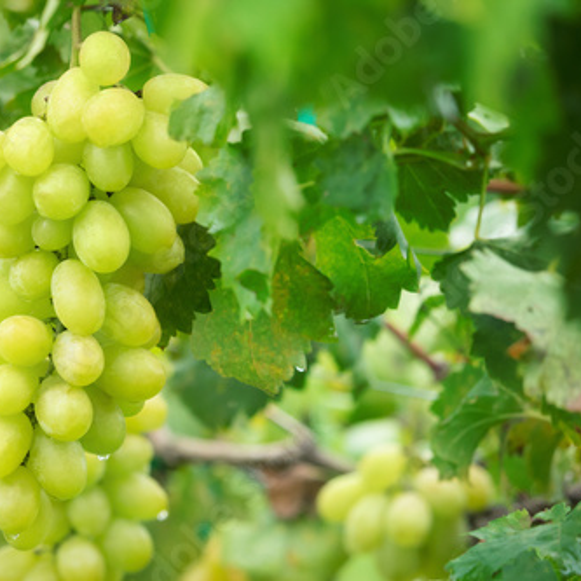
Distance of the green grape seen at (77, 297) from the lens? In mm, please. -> 424
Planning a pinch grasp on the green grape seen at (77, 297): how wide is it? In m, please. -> 0.016
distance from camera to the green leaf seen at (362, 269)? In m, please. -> 0.484
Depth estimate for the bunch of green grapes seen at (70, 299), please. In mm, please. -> 423
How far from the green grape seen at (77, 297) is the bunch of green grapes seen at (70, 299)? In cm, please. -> 0.2
